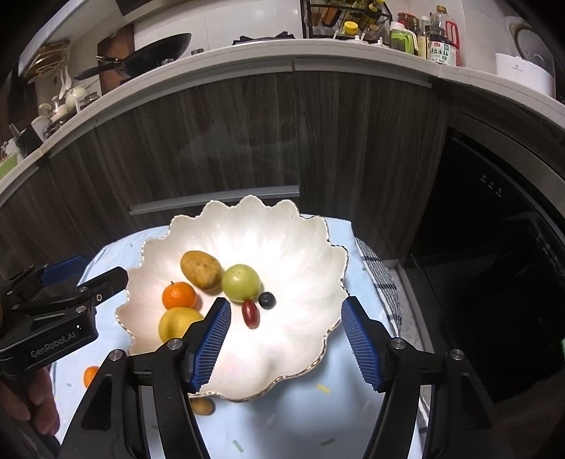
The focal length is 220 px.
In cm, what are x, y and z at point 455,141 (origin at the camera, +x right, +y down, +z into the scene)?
(41.6, -25.0, 36.8)

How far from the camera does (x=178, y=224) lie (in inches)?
12.12

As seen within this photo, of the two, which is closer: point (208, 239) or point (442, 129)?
point (208, 239)

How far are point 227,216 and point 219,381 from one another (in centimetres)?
23.8

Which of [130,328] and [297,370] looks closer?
[297,370]

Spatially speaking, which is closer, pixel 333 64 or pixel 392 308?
pixel 392 308

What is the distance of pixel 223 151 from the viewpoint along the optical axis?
50.2cm

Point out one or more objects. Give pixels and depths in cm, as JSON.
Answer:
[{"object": "white scalloped ceramic bowl", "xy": [311, 247], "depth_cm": 28.0}]

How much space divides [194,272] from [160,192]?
0.443 metres

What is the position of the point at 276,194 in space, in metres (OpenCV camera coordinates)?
(-0.025, -0.133, 0.589)

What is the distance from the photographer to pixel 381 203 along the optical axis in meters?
0.616

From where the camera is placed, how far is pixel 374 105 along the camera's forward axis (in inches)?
16.28

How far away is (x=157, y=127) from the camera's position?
1.422ft

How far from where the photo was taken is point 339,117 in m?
0.442

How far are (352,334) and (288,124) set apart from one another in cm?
48.9

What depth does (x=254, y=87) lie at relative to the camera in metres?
0.392

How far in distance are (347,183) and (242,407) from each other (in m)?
0.561

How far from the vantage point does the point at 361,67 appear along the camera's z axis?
1.145 ft
